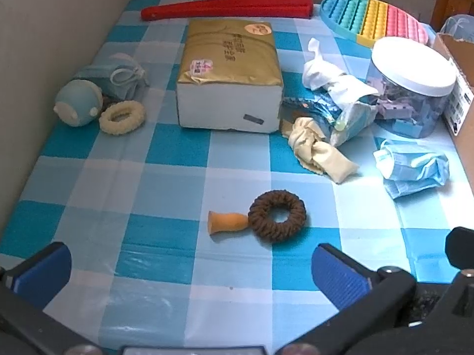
> Can the hand, opened 2.1 inches, get around the cardboard box seen at (230, 84)? Answer yes or no.
No
> Based on this photo, what's the distance between the cardboard box seen at (230, 84) and the blue-white checked cloth seen at (128, 202)?
5.4 inches
> Estimate depth: the blue-white checked cloth seen at (128, 202).
12.2 inches
